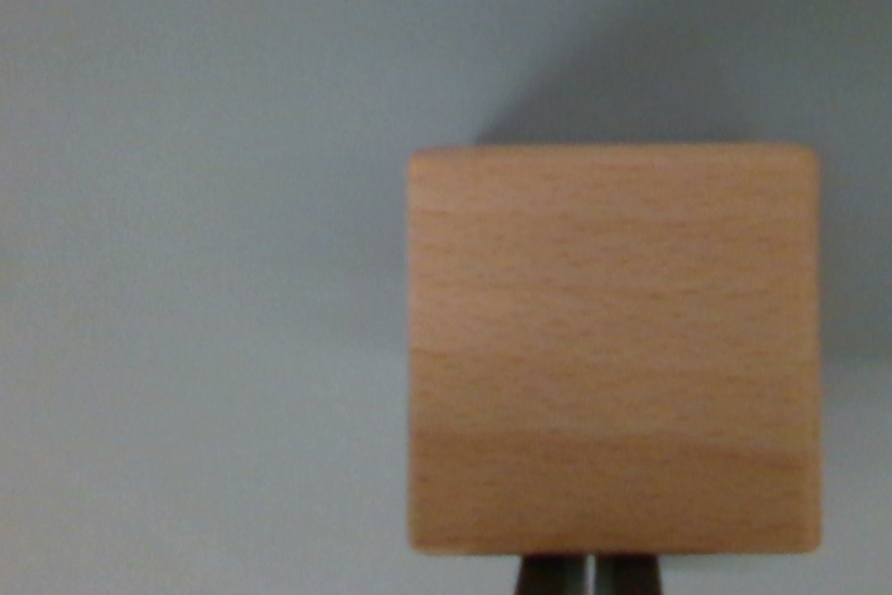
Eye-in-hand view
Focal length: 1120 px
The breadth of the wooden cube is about 1.6in.
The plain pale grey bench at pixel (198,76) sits 6.2in from the camera.
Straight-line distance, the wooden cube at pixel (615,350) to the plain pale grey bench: 3.1in.
